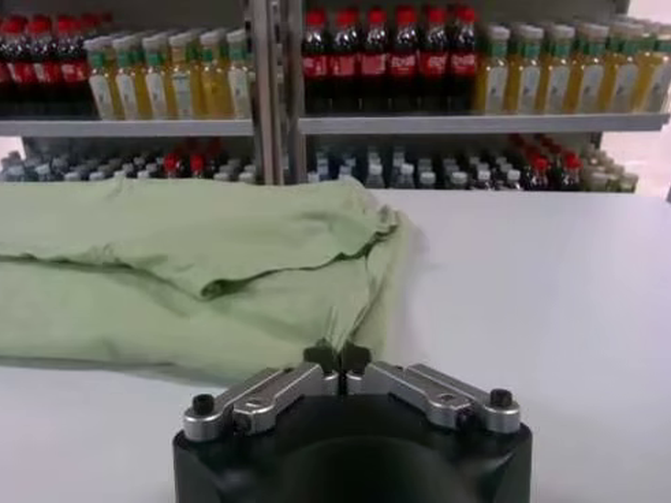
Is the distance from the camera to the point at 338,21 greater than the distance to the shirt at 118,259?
yes

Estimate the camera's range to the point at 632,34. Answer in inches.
approx. 40.4 in

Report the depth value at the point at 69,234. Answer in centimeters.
approx. 37.8 cm

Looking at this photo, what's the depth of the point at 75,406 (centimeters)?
approx. 21.3 cm

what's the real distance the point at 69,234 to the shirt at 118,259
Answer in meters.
approx. 0.087 m

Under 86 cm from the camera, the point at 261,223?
yes

